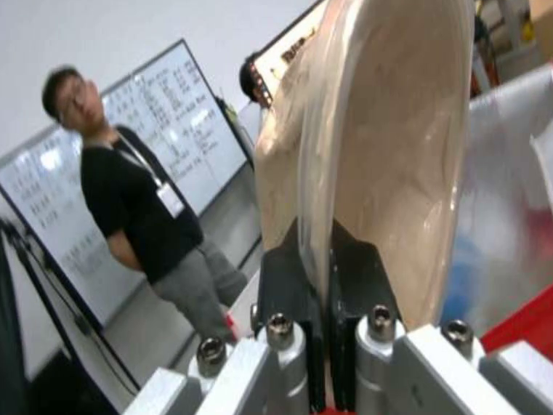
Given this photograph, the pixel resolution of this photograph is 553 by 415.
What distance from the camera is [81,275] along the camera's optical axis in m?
2.148

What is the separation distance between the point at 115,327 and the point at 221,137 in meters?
1.316

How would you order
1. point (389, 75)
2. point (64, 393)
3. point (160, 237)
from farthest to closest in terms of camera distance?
1. point (64, 393)
2. point (160, 237)
3. point (389, 75)

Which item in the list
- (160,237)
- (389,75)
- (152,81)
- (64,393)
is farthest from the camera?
(152,81)

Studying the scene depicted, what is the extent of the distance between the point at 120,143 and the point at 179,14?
1.394 meters

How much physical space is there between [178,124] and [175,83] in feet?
0.747

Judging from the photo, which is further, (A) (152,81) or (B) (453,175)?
(A) (152,81)

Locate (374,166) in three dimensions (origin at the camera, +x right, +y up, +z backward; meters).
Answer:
(0.049, 0.016, -0.178)

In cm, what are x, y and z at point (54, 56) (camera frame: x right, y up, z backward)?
(-135.8, 69.3, -219.9)

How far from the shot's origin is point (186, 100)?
107.44 inches

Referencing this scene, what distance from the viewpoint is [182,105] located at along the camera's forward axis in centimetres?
270.7

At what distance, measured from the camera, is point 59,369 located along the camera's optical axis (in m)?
2.029

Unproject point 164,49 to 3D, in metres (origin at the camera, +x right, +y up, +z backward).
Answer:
(-0.822, 0.875, -2.646)

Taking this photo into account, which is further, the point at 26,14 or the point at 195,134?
the point at 195,134

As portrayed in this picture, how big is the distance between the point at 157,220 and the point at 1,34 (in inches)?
53.81

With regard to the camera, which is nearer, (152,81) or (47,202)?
(47,202)

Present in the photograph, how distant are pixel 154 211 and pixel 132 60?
122.5 centimetres

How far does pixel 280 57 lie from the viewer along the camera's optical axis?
50.71 inches

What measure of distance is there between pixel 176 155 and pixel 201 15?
0.884 m

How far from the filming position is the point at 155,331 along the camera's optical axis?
2.542m

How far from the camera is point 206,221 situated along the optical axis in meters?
2.868

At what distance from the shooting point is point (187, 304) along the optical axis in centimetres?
168.8

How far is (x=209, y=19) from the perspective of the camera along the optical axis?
2884 millimetres
